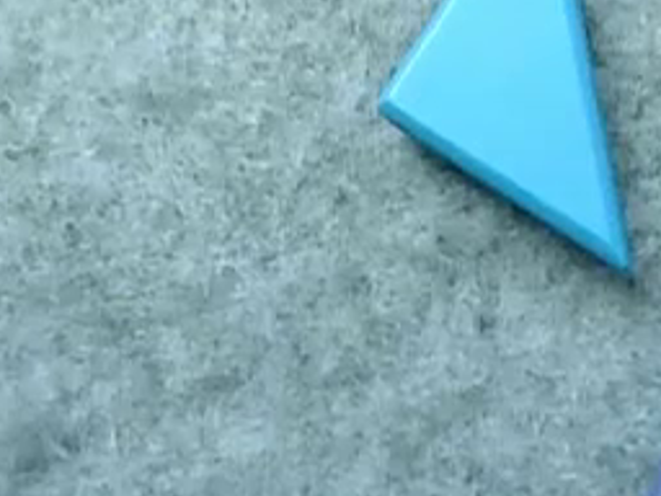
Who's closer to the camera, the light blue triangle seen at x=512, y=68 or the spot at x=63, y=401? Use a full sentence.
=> Between the light blue triangle seen at x=512, y=68 and the spot at x=63, y=401, the lens is nearest to the light blue triangle seen at x=512, y=68.
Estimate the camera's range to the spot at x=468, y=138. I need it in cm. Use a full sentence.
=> Relative to the camera, the spot at x=468, y=138 sits at a depth of 13.0 centimeters.
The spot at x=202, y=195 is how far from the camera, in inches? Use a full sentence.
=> The depth of the spot at x=202, y=195 is 5.9 inches.
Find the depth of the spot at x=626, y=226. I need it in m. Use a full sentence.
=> From the lens, the spot at x=626, y=226 is about 0.124 meters away.
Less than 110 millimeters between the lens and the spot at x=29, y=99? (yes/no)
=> No
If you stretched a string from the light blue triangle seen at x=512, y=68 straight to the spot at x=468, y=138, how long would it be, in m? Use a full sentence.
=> A string stretched from the light blue triangle seen at x=512, y=68 to the spot at x=468, y=138 would measure 0.009 meters.
